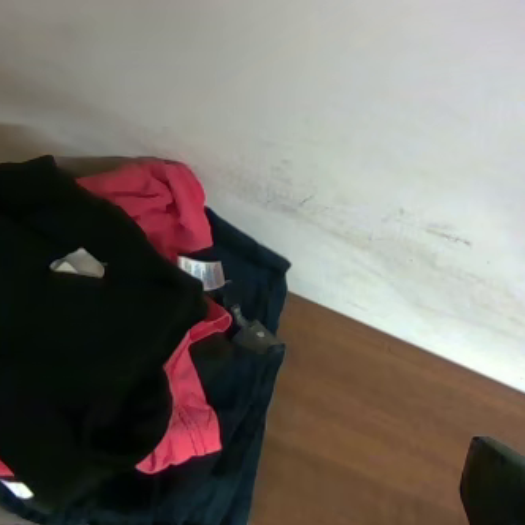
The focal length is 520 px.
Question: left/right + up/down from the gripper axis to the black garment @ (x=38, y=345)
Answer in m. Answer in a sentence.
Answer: You'd move 0.108 metres to the left and 0.096 metres down.

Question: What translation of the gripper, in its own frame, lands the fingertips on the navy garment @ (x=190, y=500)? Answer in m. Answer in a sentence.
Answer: The fingertips will meet the navy garment @ (x=190, y=500) after a gripper-frame move of 0.019 metres to the left, 0.233 metres down and 0.196 metres forward.

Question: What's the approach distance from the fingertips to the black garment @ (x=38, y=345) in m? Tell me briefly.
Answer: Estimated 0.191 metres.

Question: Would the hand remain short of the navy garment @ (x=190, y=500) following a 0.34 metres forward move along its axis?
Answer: No

